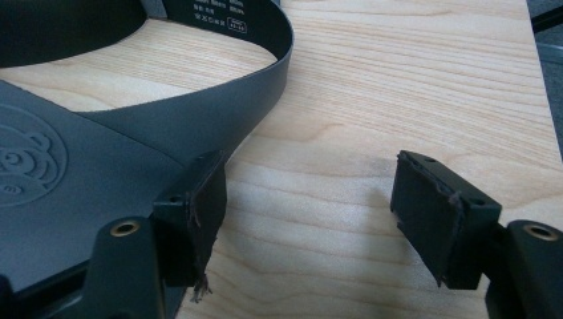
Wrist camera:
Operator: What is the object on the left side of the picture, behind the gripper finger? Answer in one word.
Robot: Visor
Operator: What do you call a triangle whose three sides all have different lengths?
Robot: It is called a scalene triangle.
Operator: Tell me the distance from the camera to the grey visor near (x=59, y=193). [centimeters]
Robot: Approx. 7.5 centimetres.
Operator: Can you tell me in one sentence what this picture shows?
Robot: A dark grey visor with an embossed design lies on a light wood-grain table, with two black gripper fingers in the foreground.
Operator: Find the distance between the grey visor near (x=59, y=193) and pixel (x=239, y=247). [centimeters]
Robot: Approx. 5.6 centimetres.
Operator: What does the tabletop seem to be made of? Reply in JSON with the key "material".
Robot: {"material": "wood"}
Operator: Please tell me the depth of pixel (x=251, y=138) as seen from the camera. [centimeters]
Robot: Approx. 12.4 centimetres.
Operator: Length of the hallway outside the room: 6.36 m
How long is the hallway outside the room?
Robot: 6.36 m
